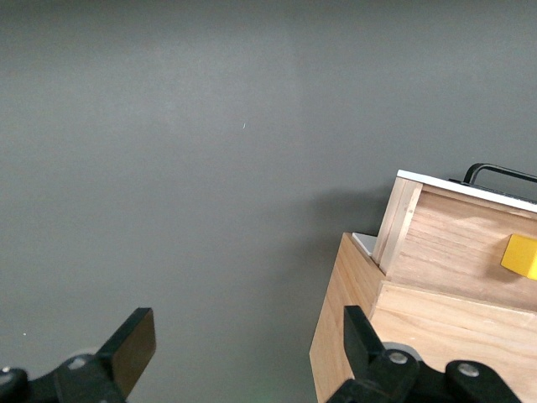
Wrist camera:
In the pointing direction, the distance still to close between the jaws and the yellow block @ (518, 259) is 27 cm.
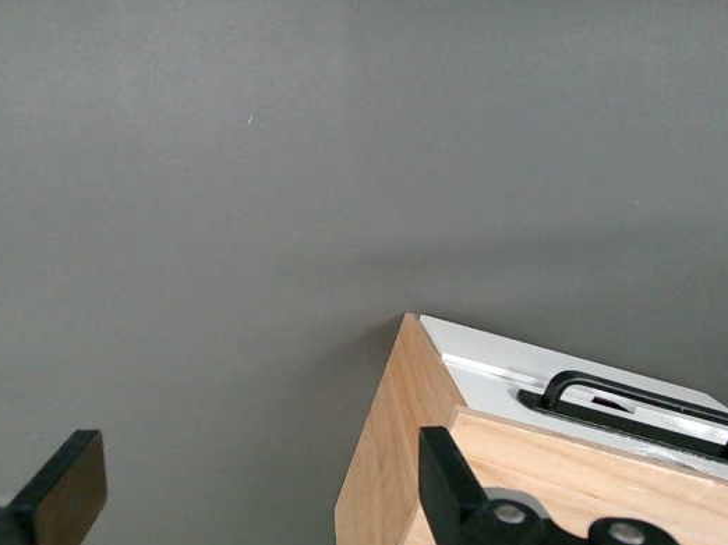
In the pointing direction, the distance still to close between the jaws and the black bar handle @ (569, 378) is 24 cm.
